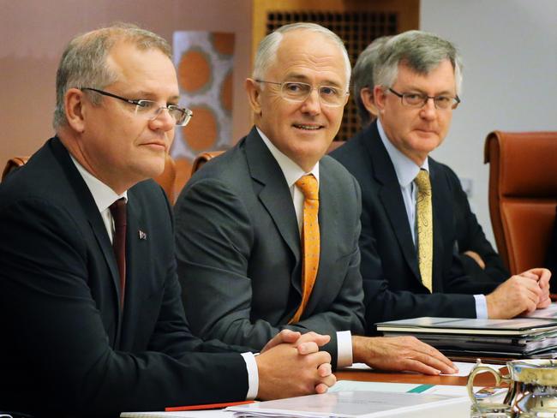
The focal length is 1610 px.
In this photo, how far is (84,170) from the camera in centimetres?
309

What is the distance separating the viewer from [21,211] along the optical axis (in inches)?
112

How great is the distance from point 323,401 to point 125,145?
2.31 ft

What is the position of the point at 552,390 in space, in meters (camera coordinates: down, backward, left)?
(0.23, -2.06, -0.35)

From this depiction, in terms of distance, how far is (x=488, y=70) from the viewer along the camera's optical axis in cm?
940

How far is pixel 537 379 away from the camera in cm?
206

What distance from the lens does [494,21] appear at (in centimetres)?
938

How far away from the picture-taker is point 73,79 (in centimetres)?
311

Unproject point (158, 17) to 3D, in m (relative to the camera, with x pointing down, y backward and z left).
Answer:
(-0.93, -7.81, 0.58)

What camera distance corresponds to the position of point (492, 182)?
6.79 m

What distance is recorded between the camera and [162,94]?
10.3 feet

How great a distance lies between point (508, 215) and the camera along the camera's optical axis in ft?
22.2

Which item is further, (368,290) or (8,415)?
(368,290)

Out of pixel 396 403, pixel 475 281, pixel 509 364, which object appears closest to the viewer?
pixel 509 364

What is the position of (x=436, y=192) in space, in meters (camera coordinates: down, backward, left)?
(-0.06, -5.50, -0.54)

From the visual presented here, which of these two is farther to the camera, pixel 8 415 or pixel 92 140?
pixel 92 140

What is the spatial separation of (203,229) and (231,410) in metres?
1.37

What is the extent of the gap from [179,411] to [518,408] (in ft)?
2.50

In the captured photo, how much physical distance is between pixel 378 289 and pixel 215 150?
12.5ft

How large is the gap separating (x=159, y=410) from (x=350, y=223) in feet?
5.40

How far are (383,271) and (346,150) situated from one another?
50cm

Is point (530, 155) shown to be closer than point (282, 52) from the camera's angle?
No

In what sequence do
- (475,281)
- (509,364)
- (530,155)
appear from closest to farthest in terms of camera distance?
(509,364)
(475,281)
(530,155)
